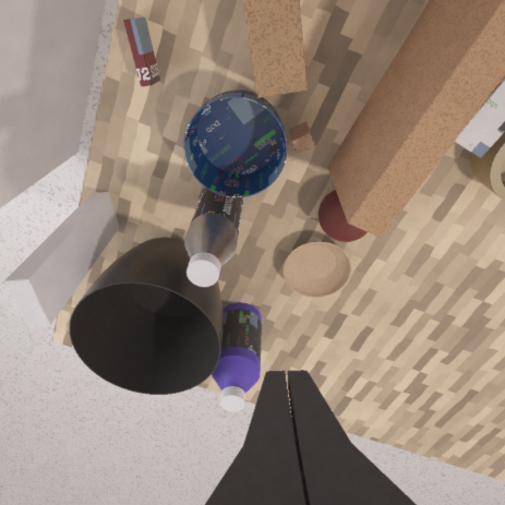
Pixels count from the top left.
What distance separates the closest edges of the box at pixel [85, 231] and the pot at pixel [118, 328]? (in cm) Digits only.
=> 1.4
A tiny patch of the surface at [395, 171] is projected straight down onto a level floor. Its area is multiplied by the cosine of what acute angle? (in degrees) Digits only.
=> 0
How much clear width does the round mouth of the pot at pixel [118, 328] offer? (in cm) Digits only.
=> 17.7
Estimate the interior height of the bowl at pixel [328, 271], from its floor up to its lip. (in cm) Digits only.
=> 1.9
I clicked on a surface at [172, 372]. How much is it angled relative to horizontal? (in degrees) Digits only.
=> 86
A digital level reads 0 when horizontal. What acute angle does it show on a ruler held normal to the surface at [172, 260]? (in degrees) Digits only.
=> 8
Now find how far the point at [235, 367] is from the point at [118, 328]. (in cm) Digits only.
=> 17.9
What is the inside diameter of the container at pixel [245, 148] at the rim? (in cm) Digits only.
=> 10.7
